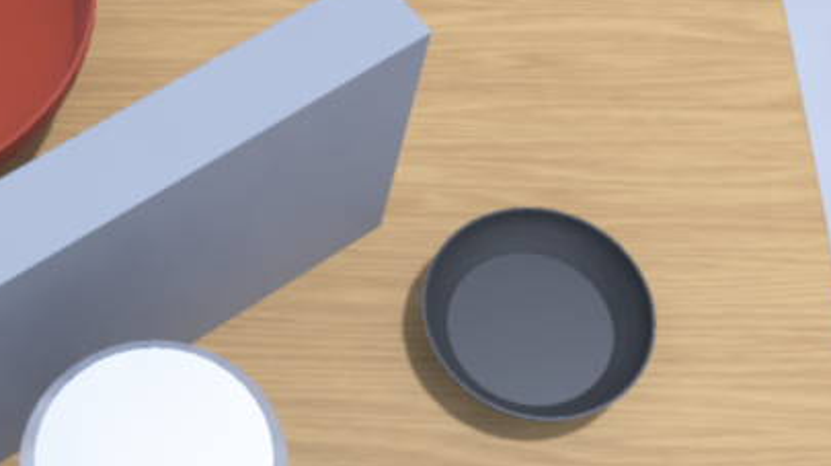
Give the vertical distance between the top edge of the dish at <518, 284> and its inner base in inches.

~0.5 inches

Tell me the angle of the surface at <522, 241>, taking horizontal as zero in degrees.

~46 deg

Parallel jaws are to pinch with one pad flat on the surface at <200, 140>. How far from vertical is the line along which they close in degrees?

~0 deg

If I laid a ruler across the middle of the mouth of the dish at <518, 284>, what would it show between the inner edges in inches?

~3.0 inches

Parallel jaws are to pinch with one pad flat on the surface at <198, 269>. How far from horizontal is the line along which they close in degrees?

~0 deg

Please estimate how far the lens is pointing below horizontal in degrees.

~61 deg

